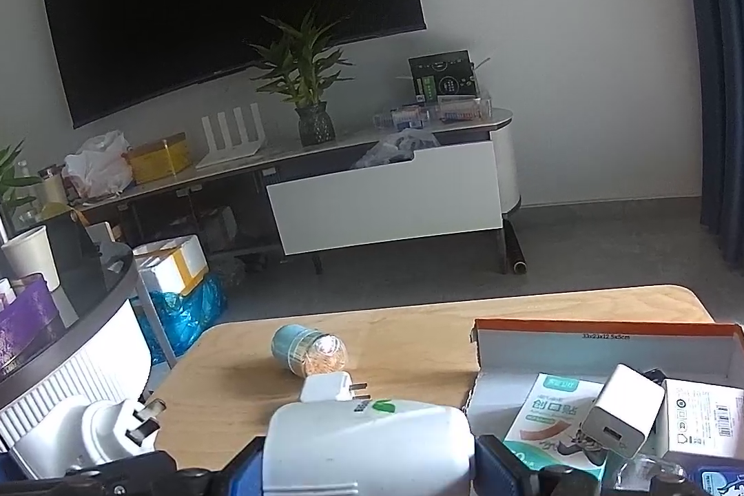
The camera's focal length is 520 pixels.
Operator: If the teal toothpick jar were put where the white cube charger is and the white cube charger where the teal toothpick jar is, would the white cube charger be moving away from the camera?
Robot: yes
Operator: Which piece, left or right, would the white cube charger land in if the picture were sliced top to bottom at a point between the teal toothpick jar and the white cube charger?
Robot: right
Operator: If the arm is centered on the teal toothpick jar and needs to be centered on the teal plaster packet @ <559, 417>, does it move left or right in the camera view?
Robot: right
Operator: With fake shallow focus locked on the nearest part of the scene, which of the white cube charger or the teal toothpick jar would look crisper?
Robot: the white cube charger
Operator: If I add a logo on one half, which half makes it overlap the teal plaster packet @ <559, 417>, right or left?
Robot: right
